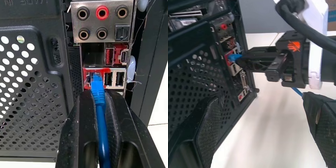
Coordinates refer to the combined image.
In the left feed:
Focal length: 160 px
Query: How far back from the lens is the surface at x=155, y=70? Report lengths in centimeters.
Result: 11.4 centimeters
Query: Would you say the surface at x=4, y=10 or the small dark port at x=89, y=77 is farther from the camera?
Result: the small dark port at x=89, y=77
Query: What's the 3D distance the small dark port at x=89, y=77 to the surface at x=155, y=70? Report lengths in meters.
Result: 0.049 meters
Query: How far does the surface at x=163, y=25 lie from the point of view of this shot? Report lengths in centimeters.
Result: 9.3 centimeters
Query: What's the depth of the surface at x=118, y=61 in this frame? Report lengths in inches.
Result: 4.4 inches
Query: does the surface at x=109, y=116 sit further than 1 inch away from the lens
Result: yes
